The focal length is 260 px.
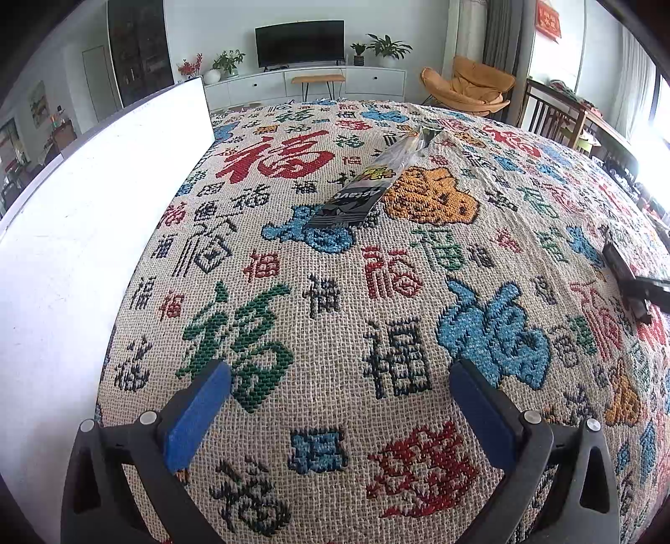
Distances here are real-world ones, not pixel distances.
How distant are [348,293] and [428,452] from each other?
3.47 inches

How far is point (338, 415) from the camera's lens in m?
0.10

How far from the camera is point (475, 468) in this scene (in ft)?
0.27

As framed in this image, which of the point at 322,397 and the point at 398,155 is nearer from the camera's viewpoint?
the point at 322,397

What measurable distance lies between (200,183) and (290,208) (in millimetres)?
114

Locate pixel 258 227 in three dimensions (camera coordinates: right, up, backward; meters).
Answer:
(-0.055, 0.042, -0.169)

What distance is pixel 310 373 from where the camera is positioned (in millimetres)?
111

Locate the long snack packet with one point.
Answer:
(367, 183)

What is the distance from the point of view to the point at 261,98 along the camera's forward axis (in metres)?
1.96

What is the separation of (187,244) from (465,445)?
207 mm

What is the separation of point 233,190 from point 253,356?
151 millimetres

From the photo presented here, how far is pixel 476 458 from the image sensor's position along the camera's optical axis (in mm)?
84

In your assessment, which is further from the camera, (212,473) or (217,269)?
(217,269)

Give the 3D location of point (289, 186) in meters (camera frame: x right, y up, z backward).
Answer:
(-0.040, 0.082, -0.197)

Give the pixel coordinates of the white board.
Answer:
(83, 217)

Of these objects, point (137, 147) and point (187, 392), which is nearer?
point (187, 392)

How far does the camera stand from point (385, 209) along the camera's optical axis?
0.18 metres

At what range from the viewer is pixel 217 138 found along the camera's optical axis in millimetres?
293

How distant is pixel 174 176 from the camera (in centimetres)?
19.8
